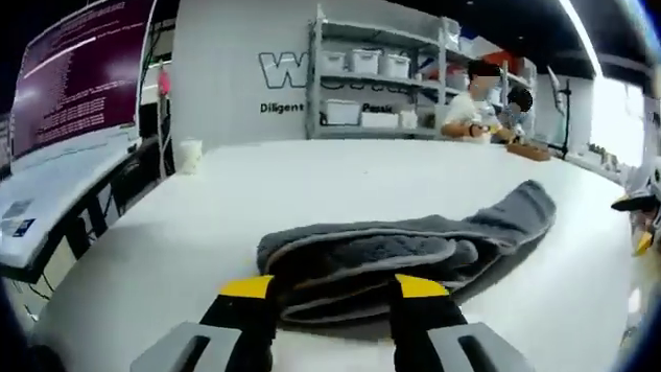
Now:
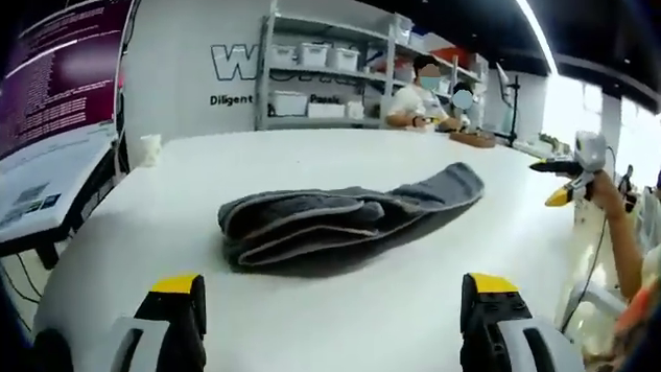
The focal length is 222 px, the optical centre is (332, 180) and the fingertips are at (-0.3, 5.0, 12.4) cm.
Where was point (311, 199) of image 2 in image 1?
[391, 240]
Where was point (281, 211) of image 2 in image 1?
[350, 258]
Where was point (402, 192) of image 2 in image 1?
[481, 220]
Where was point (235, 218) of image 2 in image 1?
[285, 259]
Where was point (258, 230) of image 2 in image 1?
[315, 279]
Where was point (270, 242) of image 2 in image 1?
[331, 298]
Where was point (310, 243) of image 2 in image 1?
[385, 302]
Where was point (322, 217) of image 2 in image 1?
[408, 269]
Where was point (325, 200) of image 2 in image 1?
[408, 242]
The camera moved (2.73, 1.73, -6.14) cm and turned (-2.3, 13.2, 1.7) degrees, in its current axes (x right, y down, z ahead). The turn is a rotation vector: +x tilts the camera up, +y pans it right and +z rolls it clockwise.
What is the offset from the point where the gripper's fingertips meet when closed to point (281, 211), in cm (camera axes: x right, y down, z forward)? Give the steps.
Same point in image 1: (350, 258)
Lens distortion: small
Without the rotation = (350, 258) rotated by (2.3, -13.2, -1.7) degrees = (301, 249)
Disparity in y = 249 - 211 = 38 px
Pixels from centre = 249 - 180 = 69 px
Depth = (focal length × move down - pixels from centre × move ahead) / disparity = (222 × 1.73 - 69 × (-6.14)) / 38 = (384.06 - (-423.66)) / 38 = 807.72 / 38 = 21.3 cm
Right of the camera ≈ -5.0 cm
Down from the camera ≈ 3.1 cm
Offset = (right, down, depth) - fingertips = (-5.0, 3.1, 21.3) - (-0.3, 5.0, 12.4) = (-4.7, -1.9, 8.9) cm
Between the fingers? no
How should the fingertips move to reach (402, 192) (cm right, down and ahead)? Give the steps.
Same point in image 1: (481, 220)
Lens distortion: too large to triangulate
Estimated depth ≈ 35.0 cm
Right of the camera ≈ 11.5 cm
Down from the camera ≈ 2.0 cm
Offset = (right, down, depth) - fingertips = (11.5, 2.0, 35.0) - (-0.3, 5.0, 12.4) = (11.8, -3.0, 22.6) cm
Between the fingers? no
